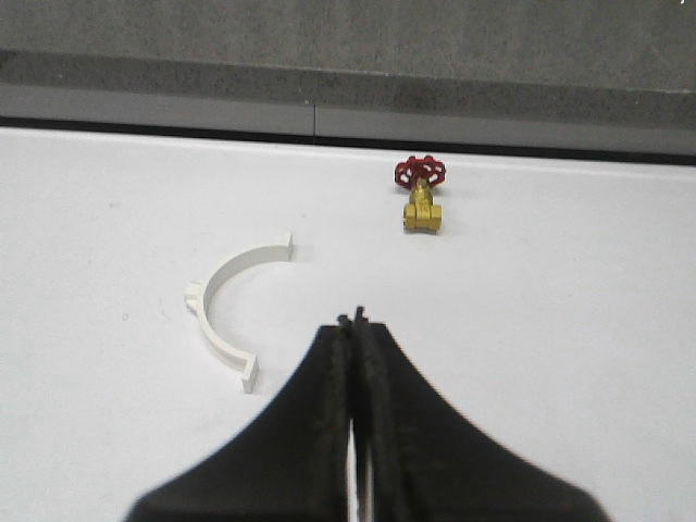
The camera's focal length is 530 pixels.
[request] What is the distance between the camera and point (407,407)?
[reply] 8.5 cm
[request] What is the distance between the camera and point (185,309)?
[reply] 44.0 cm
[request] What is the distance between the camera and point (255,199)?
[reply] 53.7 cm
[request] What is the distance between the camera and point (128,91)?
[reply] 57.0 cm
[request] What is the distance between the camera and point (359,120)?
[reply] 58.4 cm
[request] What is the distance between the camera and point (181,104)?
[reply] 57.9 cm
